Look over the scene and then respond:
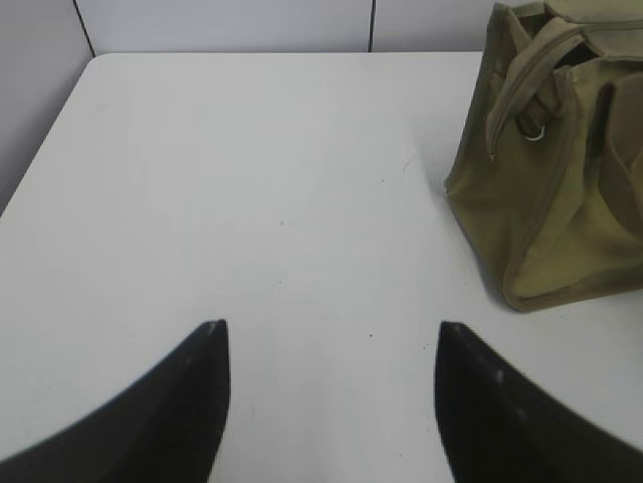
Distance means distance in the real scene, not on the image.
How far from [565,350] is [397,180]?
0.22 metres

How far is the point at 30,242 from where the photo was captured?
0.46 meters

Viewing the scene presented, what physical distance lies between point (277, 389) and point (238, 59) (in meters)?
0.48

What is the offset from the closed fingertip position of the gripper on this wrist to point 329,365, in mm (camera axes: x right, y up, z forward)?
(3, -75, 253)

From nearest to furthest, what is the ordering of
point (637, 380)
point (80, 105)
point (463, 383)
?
point (463, 383), point (637, 380), point (80, 105)

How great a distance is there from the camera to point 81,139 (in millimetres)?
561

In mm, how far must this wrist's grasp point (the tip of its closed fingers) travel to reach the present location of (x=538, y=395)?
50

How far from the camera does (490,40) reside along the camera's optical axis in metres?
0.37

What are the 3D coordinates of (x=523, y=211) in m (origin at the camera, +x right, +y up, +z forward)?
(0.158, 0.010, 0.388)

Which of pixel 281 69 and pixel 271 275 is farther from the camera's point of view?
pixel 281 69

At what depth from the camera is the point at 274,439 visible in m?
0.34

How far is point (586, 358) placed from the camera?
1.243 feet

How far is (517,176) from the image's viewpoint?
1.287 feet

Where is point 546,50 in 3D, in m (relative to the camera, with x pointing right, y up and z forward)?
(0.143, 0.110, 0.318)

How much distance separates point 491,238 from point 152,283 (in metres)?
0.29

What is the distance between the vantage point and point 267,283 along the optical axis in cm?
42.6

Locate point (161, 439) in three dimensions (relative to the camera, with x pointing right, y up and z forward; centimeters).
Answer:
(-2.5, -3.3, 7.6)

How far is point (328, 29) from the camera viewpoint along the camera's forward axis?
695 millimetres

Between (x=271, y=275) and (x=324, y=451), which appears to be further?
(x=271, y=275)

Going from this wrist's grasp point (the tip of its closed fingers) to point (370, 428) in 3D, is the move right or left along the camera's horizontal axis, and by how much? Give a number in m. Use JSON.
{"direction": "right", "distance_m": 0.031}

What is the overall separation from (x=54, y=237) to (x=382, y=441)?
340mm

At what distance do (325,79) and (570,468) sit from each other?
2.044 ft

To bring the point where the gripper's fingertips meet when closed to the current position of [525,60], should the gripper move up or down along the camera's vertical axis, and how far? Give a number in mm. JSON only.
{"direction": "up", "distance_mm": 141}

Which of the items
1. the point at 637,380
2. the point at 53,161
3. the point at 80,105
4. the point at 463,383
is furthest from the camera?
the point at 80,105

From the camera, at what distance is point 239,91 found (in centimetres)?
62.8

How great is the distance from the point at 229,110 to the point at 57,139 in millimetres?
193
